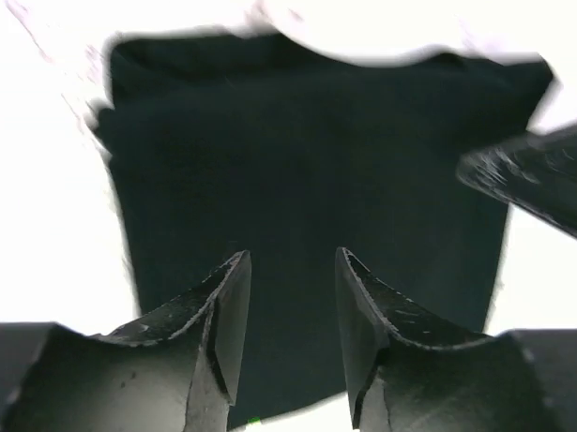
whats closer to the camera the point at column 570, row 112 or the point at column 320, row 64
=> the point at column 320, row 64
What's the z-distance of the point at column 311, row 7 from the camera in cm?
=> approx. 20.7 cm
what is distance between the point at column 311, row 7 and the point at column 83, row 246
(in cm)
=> approx. 18.3 cm
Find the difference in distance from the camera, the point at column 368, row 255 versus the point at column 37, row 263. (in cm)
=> approx. 5.9 cm
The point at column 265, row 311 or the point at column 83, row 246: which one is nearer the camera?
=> the point at column 83, row 246
